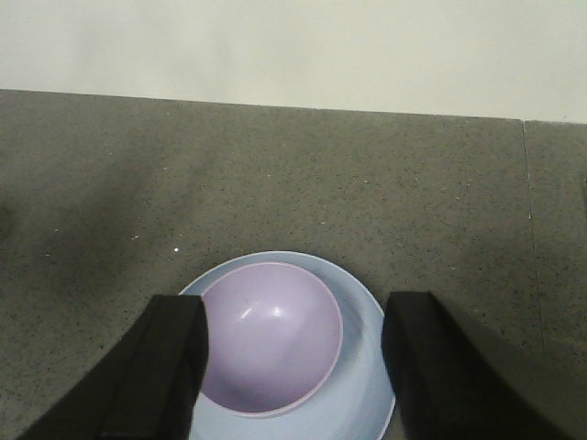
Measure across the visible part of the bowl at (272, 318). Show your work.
True size ≈ 12.9 cm
Opposite edges: (271, 415), (273, 261)
Size in pixels = √((273 − 271)² + (415 − 261)²) = 154 px
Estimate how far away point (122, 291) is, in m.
0.49
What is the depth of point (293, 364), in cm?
40.4
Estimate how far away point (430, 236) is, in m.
0.49
